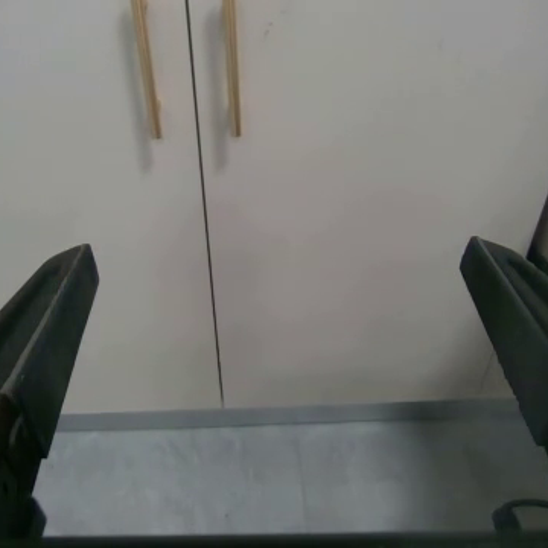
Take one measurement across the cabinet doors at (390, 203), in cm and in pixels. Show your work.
Actual span ≈ 39.3 cm
Edges: (209, 203), (542, 203)
Span in pixels = 542 − 209 = 333 px
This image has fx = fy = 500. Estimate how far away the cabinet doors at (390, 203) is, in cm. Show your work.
Depth = focal length × actual span ÷ span in pixels = 500 × 39.3 ÷ 333 = 59.0 cm
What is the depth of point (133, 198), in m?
0.572
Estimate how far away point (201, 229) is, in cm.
59.6
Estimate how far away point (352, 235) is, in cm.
60.4
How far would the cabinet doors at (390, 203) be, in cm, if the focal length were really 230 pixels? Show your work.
Depth = focal length × actual span ÷ span in pixels = 230 × 39.3 ÷ 333 = 27.1 cm
